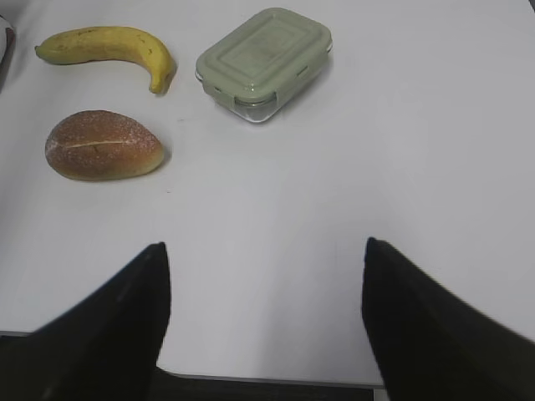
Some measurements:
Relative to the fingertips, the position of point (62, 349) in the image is lower.
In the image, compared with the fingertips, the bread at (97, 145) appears higher.
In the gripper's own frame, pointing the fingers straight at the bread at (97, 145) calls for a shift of 5.9 inches left and 2.0 inches down.
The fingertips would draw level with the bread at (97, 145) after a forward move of 10.4 inches.
